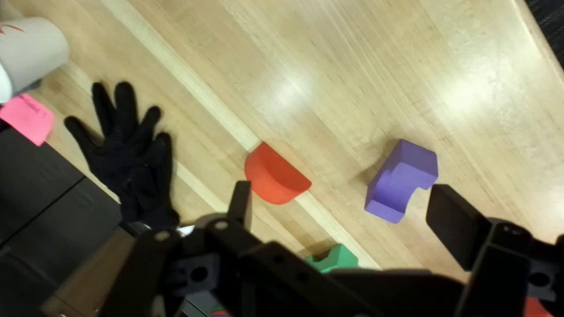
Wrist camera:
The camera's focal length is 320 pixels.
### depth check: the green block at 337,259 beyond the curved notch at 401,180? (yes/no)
Yes.

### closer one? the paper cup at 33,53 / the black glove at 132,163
The paper cup, it seems.

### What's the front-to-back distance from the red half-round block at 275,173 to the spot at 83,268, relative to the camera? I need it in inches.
71.5 in more distance.

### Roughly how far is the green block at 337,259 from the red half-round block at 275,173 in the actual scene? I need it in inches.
I get 6.0 in.

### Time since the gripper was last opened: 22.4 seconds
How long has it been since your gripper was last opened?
22.4 seconds

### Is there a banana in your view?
No, there isn't one.

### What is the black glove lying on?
The black glove is lying on a wooden surface.

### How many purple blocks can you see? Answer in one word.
One

